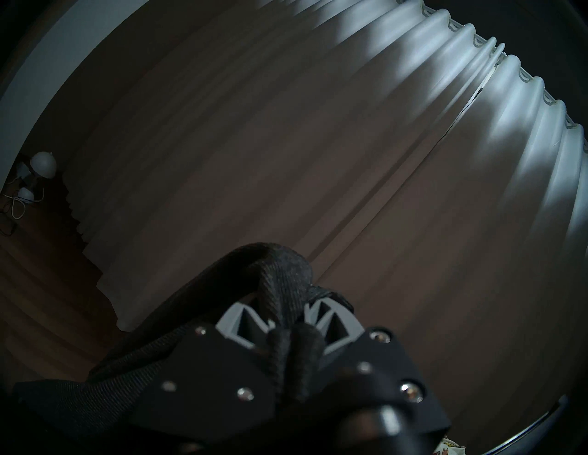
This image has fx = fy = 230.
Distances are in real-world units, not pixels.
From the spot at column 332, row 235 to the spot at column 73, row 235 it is 147 cm.
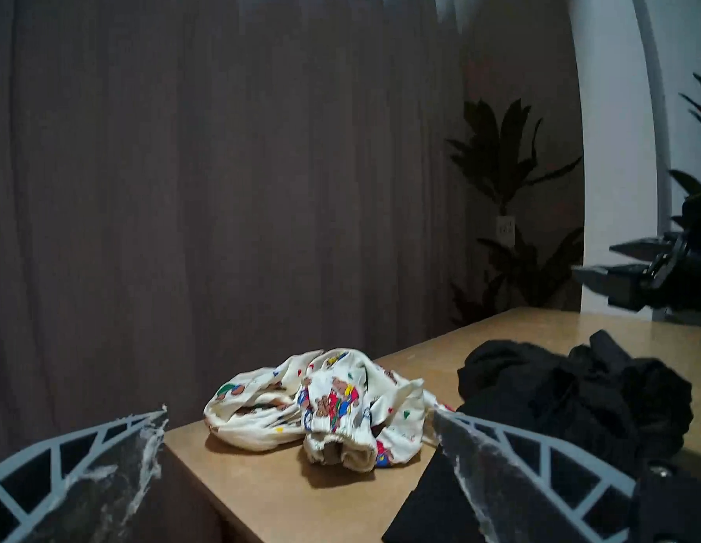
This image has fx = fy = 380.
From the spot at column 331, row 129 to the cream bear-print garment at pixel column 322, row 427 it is 116 cm.
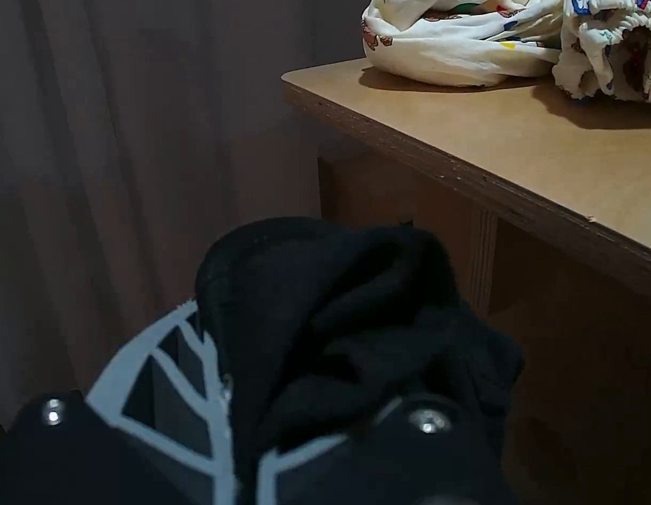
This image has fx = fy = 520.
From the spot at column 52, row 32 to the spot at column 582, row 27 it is 74 cm.
